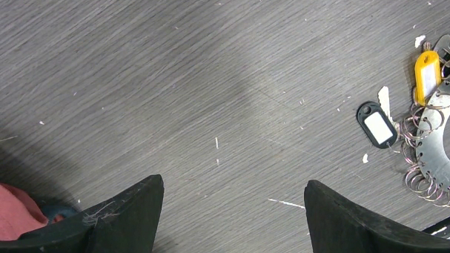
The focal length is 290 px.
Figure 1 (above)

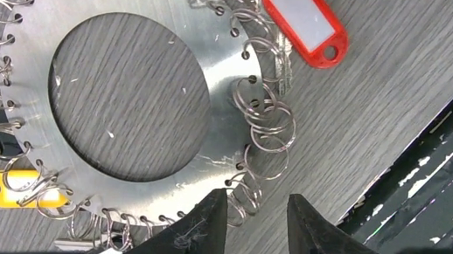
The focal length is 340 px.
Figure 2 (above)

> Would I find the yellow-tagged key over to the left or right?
left
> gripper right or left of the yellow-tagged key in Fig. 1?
left
